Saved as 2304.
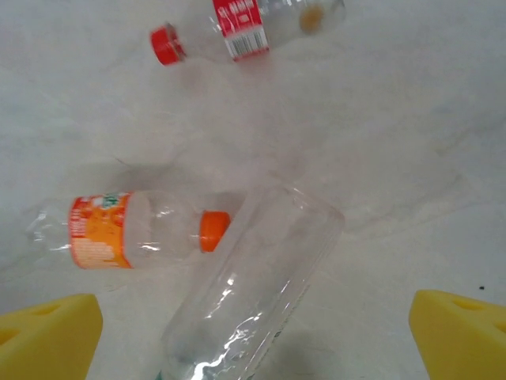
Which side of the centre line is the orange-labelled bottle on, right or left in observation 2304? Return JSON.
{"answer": "left"}

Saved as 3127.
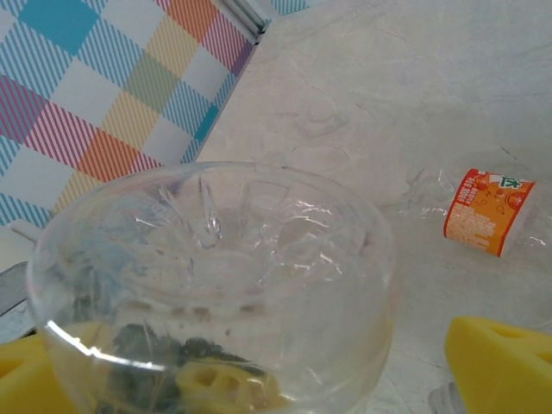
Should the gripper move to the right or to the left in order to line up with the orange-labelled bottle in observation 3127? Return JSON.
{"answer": "right"}

